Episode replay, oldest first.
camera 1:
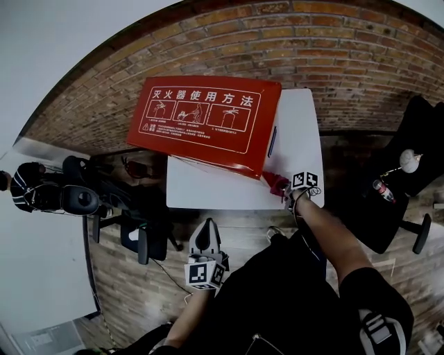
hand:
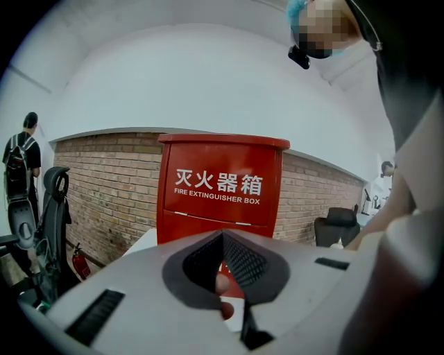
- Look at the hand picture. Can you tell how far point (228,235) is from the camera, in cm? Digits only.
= 7.8
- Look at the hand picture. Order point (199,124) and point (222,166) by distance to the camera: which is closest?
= point (222,166)
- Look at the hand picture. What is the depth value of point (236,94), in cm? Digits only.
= 57.6
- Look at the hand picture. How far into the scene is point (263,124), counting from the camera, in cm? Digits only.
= 61.0
